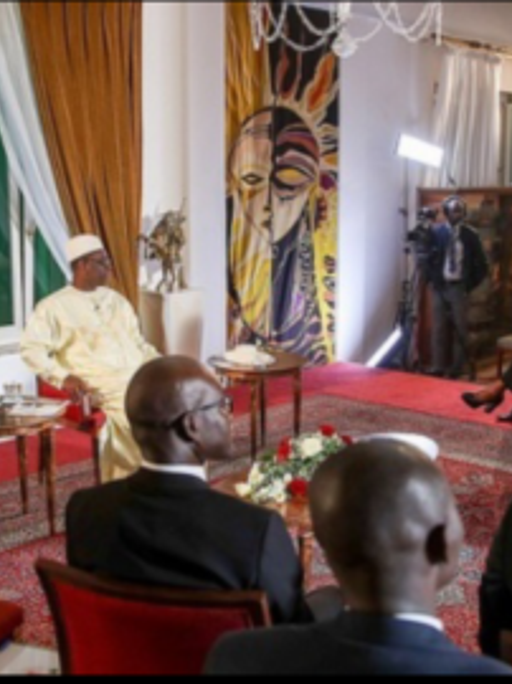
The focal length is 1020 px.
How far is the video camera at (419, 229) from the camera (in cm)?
858.6
